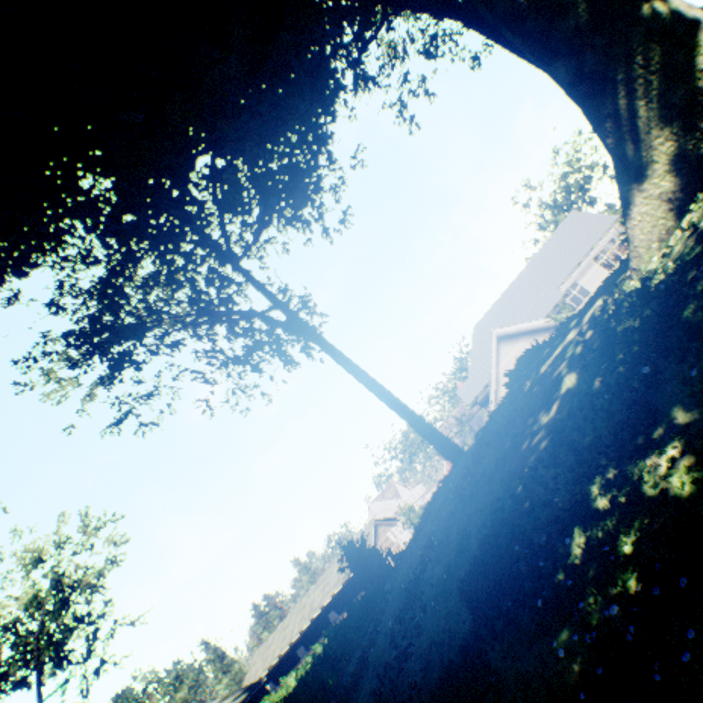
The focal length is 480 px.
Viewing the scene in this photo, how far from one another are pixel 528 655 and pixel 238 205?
1870 centimetres

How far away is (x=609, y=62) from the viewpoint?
756cm

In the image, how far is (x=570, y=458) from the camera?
6.61 metres

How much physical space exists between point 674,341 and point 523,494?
10.5 feet

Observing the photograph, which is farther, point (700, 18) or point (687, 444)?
point (700, 18)

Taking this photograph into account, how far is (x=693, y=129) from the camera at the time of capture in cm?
716

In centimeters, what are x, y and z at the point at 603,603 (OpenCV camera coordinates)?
(251, 252, 464)

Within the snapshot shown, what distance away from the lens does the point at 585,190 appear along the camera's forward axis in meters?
60.3

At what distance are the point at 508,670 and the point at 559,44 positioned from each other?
9287 millimetres

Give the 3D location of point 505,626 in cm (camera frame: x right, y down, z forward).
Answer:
(196, 351, 600)

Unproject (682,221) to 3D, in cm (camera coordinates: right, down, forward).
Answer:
(510, -199, 721)

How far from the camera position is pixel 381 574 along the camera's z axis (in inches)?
957

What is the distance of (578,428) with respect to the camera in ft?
22.1

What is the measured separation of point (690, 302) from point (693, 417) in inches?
66.2

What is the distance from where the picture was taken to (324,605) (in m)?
47.7

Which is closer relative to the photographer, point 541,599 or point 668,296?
point 541,599

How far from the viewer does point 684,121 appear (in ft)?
23.6

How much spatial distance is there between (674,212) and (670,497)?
4961mm

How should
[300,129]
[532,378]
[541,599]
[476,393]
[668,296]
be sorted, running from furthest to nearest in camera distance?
[476,393], [300,129], [532,378], [668,296], [541,599]

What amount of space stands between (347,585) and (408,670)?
42667 mm

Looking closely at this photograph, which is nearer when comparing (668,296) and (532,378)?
(668,296)

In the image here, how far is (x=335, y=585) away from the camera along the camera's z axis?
4713 cm

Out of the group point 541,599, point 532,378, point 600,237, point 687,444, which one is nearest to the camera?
point 687,444
